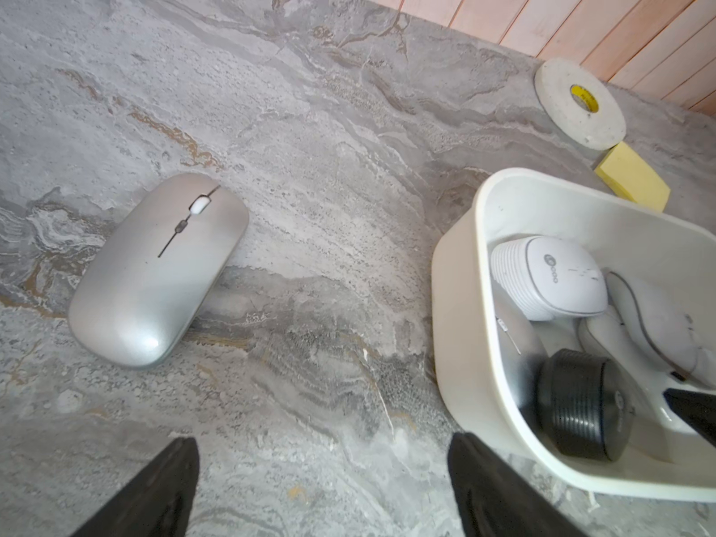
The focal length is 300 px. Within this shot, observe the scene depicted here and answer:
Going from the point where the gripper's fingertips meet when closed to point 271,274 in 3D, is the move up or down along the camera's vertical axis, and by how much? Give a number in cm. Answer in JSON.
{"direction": "up", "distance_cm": 4.9}

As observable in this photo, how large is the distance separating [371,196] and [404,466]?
0.565 ft

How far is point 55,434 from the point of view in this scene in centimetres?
12.2

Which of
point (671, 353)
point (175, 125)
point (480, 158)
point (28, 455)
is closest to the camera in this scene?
point (28, 455)

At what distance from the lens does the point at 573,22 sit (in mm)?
415

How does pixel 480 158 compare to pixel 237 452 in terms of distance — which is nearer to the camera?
pixel 237 452

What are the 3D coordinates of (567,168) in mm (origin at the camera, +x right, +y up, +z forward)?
(216, 97, 345)

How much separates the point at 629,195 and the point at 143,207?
1.462ft

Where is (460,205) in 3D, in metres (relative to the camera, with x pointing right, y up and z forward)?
(0.085, 0.050, 0.269)

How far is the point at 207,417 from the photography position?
0.147 meters

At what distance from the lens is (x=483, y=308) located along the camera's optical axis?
0.154 m

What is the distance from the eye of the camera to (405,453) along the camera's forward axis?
0.587ft

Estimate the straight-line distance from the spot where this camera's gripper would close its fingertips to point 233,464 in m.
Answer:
0.084

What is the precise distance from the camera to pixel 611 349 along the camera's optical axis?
23.4 cm

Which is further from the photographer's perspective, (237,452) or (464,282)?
(464,282)

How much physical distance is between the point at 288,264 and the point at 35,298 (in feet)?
0.438

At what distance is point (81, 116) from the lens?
177 millimetres

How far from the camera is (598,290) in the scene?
0.241 m

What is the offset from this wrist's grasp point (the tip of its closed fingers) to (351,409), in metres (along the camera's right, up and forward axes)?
(0.006, -0.025, 0.083)

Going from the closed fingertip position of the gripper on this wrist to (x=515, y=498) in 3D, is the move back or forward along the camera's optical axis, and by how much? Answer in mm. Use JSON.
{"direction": "back", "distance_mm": 23}

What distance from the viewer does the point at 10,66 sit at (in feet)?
0.562

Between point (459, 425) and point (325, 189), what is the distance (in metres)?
0.174

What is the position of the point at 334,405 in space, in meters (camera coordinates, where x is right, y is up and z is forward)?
(-0.015, -0.075, 0.173)

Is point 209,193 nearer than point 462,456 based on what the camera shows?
No

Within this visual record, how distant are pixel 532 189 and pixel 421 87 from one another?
0.533 ft

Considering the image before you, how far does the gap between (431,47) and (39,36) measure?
0.341 meters

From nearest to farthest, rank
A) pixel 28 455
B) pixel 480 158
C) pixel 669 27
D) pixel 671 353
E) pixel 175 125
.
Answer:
pixel 28 455, pixel 175 125, pixel 671 353, pixel 480 158, pixel 669 27
